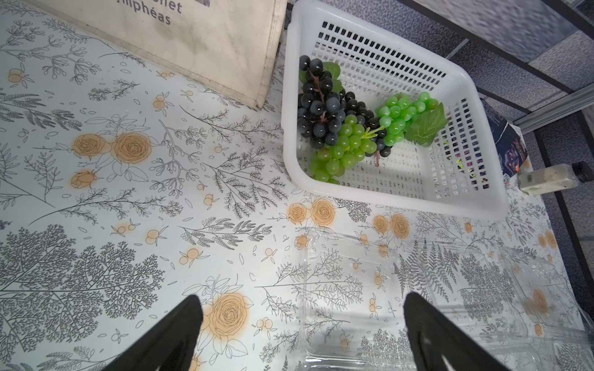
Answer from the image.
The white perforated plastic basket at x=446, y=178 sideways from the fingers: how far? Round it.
26cm right, roughly.
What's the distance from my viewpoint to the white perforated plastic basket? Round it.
About 38cm.
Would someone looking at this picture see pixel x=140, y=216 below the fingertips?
No.
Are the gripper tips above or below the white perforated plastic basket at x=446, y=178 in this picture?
The gripper tips appear below the white perforated plastic basket at x=446, y=178 in the picture.
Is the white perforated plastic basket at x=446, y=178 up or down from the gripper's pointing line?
The gripper should go down.
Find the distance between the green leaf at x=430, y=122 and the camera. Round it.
It's roughly 37cm from the lens.
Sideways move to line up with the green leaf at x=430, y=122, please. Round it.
From here, 23cm right.
